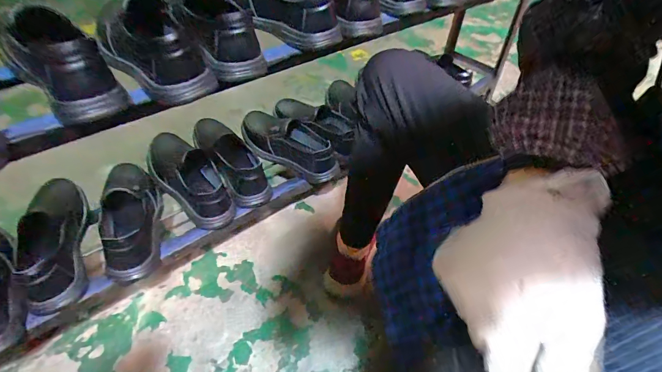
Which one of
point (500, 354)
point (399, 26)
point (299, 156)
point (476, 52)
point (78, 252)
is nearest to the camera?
point (500, 354)

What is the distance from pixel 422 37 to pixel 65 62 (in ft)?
5.29

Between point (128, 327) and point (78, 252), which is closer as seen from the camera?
point (78, 252)

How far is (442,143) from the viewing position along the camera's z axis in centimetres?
61.5

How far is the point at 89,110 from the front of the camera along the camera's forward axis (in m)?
0.45

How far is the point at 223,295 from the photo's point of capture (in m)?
0.75

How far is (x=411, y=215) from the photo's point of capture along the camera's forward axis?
1.483ft

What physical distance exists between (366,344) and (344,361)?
0.179ft

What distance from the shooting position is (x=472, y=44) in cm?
167.2

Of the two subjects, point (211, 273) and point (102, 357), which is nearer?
point (102, 357)

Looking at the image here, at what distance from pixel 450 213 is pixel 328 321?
411 millimetres

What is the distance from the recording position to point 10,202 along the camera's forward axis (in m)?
1.06

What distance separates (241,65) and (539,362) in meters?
0.51

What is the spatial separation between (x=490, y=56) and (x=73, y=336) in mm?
1812

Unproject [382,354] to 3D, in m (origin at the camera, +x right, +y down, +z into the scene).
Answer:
(0.095, 0.313, 0.672)

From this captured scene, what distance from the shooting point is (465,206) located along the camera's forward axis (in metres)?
0.41

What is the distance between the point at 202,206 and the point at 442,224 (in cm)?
50.3

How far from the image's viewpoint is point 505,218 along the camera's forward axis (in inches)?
8.79

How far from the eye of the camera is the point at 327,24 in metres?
0.65

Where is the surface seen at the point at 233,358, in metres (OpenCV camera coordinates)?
(-0.177, 0.314, 0.657)

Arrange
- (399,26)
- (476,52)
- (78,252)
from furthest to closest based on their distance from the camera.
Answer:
(476,52), (399,26), (78,252)

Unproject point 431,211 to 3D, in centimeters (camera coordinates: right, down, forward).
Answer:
(12.0, 3.0, 43.2)

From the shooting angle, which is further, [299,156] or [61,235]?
[299,156]
